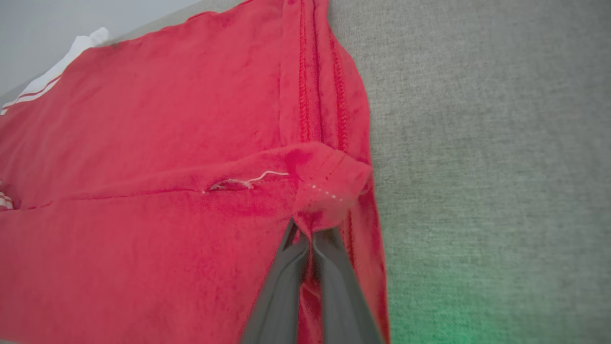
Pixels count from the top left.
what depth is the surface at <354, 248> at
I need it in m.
Depth: 0.094 m.
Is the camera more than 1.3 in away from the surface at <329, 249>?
Yep.
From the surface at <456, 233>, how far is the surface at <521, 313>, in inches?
They're about 1.3 in apart.
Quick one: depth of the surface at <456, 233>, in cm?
Depth: 9.0 cm.
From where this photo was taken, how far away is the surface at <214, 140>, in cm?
Its depth is about 13.8 cm.
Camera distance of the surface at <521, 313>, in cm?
I'd estimate 7.6 cm.
